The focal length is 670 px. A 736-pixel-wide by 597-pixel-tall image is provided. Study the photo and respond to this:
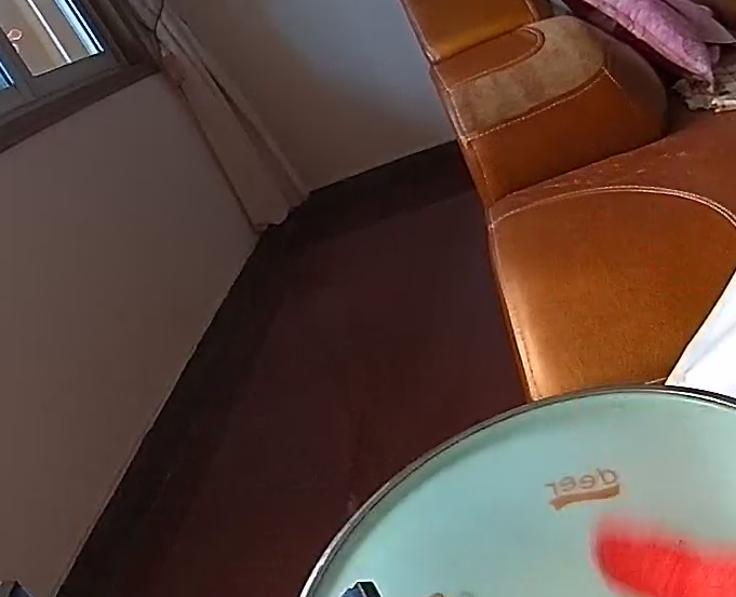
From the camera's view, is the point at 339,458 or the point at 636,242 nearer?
the point at 636,242

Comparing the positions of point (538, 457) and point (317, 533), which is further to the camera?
point (317, 533)

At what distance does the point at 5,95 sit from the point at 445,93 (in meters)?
1.11

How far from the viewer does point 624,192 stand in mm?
963

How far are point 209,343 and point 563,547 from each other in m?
1.71

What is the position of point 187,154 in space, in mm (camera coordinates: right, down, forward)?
(-603, -516, 2251)

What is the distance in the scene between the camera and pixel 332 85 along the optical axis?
2.58 meters

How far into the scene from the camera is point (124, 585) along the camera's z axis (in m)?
1.20

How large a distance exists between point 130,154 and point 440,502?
1845mm

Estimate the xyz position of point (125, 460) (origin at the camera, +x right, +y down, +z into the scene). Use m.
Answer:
(-0.552, 0.369, 1.427)

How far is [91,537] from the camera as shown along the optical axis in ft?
4.02

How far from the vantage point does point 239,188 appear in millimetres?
2504

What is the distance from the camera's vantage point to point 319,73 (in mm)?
2564

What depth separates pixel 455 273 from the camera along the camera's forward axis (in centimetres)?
194.4

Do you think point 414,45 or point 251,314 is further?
point 414,45

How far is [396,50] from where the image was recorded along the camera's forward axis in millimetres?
2524

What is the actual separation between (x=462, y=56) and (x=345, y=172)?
1492 millimetres

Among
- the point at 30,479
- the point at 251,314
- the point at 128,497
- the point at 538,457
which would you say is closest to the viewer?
the point at 538,457

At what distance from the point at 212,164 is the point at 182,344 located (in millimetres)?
862

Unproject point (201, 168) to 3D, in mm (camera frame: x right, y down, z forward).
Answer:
(-570, -473, 2311)

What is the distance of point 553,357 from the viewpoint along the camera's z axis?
822 mm

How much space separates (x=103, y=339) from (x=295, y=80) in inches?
58.82

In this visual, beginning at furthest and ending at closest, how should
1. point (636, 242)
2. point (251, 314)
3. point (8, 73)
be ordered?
1. point (251, 314)
2. point (8, 73)
3. point (636, 242)
